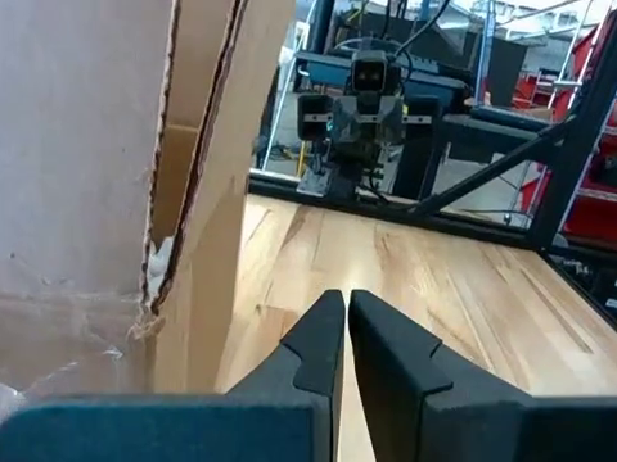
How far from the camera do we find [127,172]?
94mm

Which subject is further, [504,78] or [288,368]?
[504,78]

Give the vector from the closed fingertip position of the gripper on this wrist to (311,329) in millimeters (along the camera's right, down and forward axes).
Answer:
(-10, -2, -29)

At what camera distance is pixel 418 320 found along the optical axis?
16.07 inches

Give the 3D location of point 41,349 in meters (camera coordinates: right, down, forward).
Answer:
(-0.066, 0.029, 0.101)

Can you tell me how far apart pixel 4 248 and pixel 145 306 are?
3.4cm

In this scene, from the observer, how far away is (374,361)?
0.080 metres

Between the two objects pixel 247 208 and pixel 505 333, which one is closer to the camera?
pixel 505 333

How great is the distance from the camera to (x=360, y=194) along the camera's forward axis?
750 millimetres

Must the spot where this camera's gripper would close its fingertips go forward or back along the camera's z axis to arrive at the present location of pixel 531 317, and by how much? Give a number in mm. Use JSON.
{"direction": "forward", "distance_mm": 341}

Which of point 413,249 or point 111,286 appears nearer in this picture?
point 111,286

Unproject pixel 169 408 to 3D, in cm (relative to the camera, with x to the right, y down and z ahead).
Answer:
(-1.2, 1.5, 3.4)

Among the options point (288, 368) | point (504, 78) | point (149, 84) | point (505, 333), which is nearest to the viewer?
point (288, 368)

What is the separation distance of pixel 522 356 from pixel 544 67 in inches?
66.91

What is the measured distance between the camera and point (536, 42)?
166.0 centimetres

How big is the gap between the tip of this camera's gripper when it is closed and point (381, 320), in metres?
0.025

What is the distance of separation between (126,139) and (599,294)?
86.8 centimetres

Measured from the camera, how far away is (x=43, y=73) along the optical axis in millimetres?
88

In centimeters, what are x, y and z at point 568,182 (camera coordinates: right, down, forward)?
(43.9, -8.1, 69.6)

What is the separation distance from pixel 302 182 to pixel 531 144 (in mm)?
400

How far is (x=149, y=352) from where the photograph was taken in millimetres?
104

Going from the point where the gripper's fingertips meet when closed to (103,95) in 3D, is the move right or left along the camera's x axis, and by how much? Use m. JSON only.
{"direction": "left", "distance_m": 0.055}

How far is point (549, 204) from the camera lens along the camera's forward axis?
0.713 metres

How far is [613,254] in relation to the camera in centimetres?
71.7

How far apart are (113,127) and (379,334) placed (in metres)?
0.072

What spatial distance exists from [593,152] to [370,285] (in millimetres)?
493

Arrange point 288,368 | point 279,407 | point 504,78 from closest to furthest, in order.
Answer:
1. point 279,407
2. point 288,368
3. point 504,78
